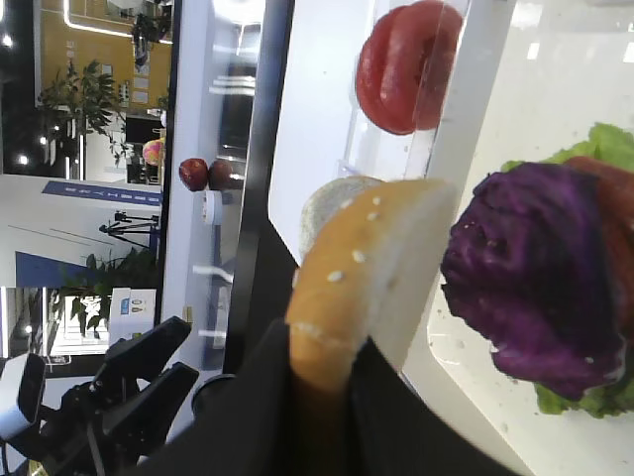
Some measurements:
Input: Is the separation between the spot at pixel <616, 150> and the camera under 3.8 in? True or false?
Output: false
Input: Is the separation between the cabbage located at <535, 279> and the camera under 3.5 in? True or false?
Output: false
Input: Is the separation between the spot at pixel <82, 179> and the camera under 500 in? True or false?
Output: true
